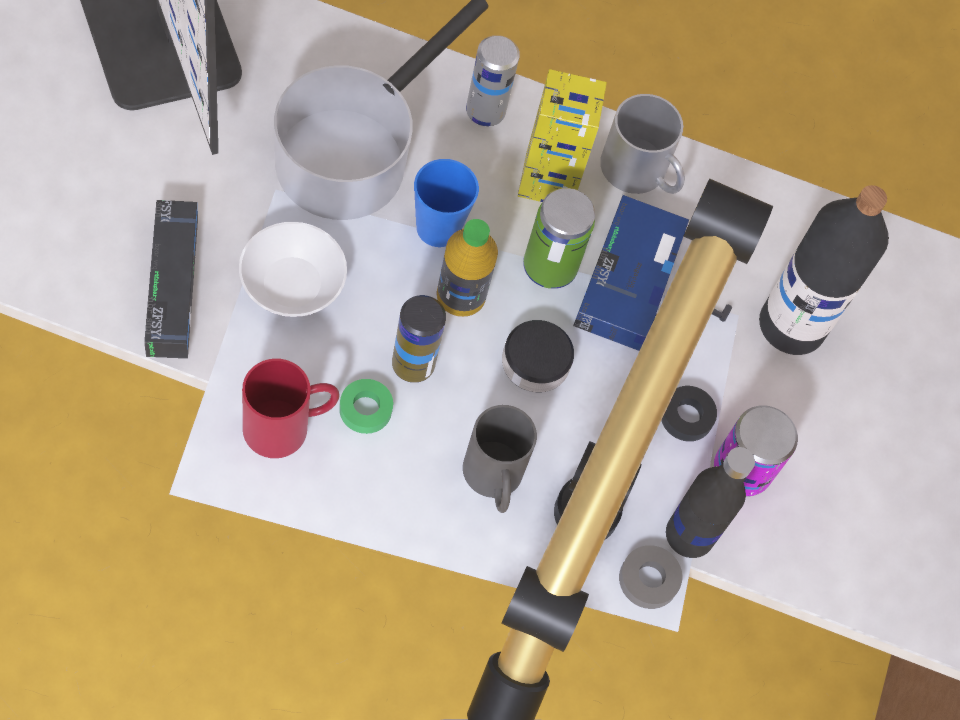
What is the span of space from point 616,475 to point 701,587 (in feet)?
3.735

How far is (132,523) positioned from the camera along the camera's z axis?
257.8cm

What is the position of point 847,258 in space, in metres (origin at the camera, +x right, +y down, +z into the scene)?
(0.415, -0.115, 1.918)

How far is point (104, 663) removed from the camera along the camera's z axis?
8.142ft

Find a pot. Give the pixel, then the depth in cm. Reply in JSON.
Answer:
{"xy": [352, 131], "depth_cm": 218.9}

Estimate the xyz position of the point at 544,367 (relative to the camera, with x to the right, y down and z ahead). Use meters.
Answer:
(0.077, 0.009, 2.041)

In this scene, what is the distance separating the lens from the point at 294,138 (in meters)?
2.174

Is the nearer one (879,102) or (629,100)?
(629,100)

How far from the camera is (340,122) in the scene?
219.3 centimetres

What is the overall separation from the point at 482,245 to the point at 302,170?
25.0cm

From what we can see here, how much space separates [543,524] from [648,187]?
0.486 metres

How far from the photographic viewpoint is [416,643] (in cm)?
255.2

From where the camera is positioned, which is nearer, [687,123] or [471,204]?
[471,204]

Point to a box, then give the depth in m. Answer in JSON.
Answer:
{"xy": [631, 273], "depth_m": 2.108}

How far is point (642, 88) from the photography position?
9.984 ft

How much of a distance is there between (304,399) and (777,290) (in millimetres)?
591

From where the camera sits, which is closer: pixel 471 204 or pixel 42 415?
pixel 471 204

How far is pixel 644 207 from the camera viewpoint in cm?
215.2

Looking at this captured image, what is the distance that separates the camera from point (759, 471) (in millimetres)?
1964
